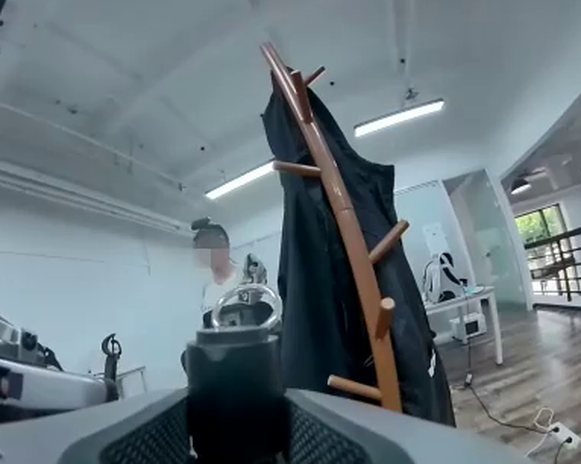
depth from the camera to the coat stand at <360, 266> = 36 cm
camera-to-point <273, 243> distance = 416 cm
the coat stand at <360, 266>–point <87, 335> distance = 303 cm
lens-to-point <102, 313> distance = 212 cm
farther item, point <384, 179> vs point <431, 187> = point <431, 187>
